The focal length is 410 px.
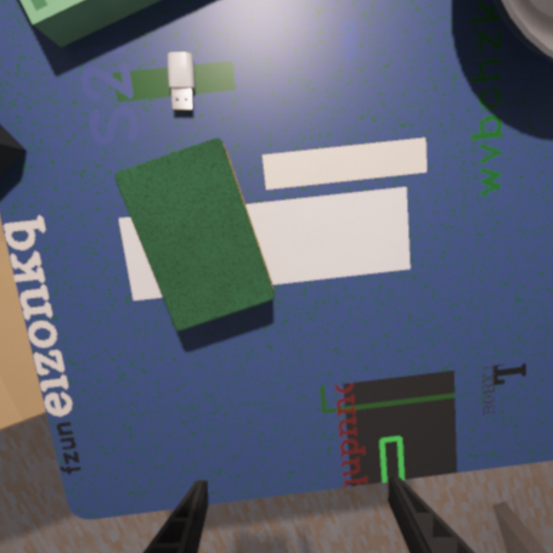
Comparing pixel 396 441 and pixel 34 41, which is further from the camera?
pixel 396 441

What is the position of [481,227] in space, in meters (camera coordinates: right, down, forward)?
(0.137, -0.032, 0.275)

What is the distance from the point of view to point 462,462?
303 millimetres

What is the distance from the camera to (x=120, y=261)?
26.9 centimetres

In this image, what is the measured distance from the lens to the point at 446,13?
0.829 ft

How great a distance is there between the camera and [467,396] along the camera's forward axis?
294mm

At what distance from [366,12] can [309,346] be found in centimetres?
21.1

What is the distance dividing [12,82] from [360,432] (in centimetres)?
31.8

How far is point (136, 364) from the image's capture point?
0.280 m

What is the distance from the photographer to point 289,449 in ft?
0.969

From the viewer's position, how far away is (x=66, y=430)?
286mm

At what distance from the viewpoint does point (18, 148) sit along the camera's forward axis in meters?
0.247

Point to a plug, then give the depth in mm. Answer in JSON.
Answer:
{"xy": [181, 80], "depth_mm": 245}

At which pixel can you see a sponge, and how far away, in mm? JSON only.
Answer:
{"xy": [196, 233], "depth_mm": 232}

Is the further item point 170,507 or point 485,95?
point 170,507

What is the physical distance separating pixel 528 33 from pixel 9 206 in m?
0.310

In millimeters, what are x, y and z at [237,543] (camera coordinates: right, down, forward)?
(-128, 882, 1334)

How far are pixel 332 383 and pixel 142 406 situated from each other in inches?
5.25
